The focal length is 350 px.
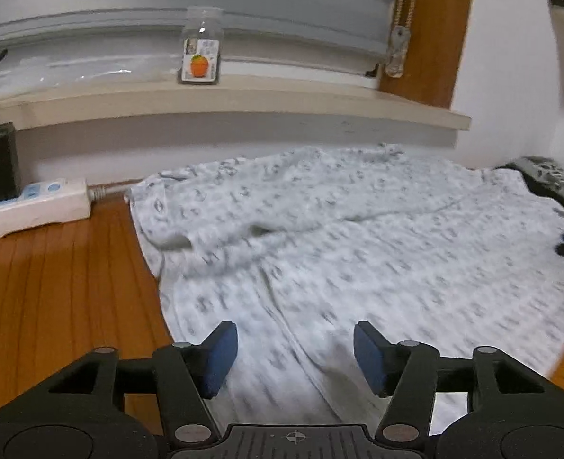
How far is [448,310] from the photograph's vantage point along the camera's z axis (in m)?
0.242

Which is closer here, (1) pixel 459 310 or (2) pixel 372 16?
(1) pixel 459 310

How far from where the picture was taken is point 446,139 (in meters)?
0.605

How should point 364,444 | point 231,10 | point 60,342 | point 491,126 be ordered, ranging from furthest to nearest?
point 491,126 → point 231,10 → point 60,342 → point 364,444

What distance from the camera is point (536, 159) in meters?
0.736

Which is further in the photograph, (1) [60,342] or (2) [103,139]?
(2) [103,139]

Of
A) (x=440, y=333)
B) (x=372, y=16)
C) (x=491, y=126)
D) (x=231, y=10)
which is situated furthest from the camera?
(x=491, y=126)

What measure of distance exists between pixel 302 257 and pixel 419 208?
0.642 feet

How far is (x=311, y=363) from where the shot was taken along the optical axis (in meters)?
0.190

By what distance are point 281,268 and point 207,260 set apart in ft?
0.182

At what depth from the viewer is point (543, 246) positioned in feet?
1.166

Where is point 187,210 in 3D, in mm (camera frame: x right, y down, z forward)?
(-85, -18, 313)

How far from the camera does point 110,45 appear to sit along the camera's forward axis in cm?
36.3

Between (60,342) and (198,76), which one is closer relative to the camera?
(60,342)

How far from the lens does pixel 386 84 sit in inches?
22.69

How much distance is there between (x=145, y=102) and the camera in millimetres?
326

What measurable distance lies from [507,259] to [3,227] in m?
0.505

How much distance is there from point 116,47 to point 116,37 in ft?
0.046

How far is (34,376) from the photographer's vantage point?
0.154m

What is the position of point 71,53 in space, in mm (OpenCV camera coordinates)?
(-260, -218, 342)

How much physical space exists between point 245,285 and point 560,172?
86.7cm

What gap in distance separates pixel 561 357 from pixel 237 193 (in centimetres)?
33.4

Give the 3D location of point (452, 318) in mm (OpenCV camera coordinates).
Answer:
(124, 64, 234)
